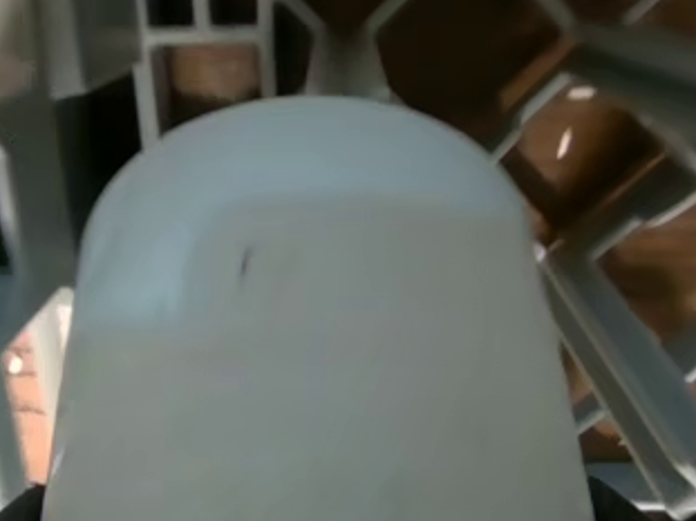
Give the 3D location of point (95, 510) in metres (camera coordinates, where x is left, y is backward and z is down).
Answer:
(0.027, -0.074, 0.026)

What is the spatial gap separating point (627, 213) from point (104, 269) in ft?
0.42

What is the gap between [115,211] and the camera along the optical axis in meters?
0.10

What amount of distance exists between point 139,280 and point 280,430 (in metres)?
0.03

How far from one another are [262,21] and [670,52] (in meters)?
0.08

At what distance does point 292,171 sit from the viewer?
0.09 metres

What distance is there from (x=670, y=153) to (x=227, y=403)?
13.7 centimetres

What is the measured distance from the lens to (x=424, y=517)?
0.07 m

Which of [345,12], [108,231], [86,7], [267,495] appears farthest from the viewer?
[345,12]

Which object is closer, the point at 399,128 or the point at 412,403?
the point at 412,403

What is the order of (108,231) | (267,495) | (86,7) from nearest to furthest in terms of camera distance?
1. (267,495)
2. (108,231)
3. (86,7)

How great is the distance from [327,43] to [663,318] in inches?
4.50

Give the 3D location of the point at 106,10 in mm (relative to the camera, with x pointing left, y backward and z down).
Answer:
(45, -134, -47)

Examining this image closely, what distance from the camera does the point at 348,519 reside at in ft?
0.23

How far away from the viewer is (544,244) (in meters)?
0.19

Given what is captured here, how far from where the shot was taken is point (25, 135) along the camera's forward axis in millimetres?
107

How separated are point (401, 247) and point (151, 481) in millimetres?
40

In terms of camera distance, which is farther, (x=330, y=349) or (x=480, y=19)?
(x=480, y=19)

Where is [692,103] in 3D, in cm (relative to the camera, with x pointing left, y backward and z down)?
(-4.9, -10.6, -2.2)

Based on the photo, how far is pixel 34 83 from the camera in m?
0.11

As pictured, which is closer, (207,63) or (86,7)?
(86,7)

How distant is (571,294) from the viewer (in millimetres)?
164

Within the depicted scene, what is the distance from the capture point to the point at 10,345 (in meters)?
0.10
